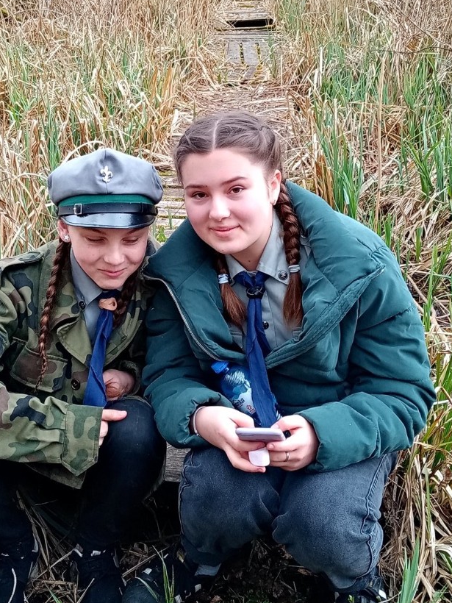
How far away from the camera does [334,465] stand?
4.55 feet

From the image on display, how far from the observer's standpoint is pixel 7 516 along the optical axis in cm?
158

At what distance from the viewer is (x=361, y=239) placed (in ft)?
4.74

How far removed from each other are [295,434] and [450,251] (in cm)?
143

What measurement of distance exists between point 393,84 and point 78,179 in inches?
105

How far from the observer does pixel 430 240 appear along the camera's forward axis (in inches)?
104

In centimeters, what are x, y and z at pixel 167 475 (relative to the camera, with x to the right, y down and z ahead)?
(-15, 45, 179)

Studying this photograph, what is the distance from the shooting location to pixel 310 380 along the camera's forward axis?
1.52 meters

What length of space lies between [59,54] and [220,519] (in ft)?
11.0

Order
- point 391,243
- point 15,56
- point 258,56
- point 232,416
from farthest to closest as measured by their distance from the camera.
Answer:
point 258,56, point 15,56, point 391,243, point 232,416

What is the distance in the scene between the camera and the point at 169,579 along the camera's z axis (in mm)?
1643

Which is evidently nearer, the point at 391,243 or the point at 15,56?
the point at 391,243

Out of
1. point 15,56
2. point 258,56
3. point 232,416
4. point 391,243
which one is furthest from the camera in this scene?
point 258,56

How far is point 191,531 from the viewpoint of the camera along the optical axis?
1507 millimetres

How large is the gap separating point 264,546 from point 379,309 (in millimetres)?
701

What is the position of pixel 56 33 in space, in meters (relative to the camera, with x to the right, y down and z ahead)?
(-1.08, -1.71, 4.28)

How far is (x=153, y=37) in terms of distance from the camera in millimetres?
5111

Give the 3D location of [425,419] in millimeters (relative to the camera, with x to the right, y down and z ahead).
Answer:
(425, 250, 1491)

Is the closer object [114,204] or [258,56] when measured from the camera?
[114,204]

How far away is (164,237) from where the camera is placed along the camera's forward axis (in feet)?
8.85

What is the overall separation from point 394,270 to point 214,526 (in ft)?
2.16

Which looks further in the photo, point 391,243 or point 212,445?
point 391,243

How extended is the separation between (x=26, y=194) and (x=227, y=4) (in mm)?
7668
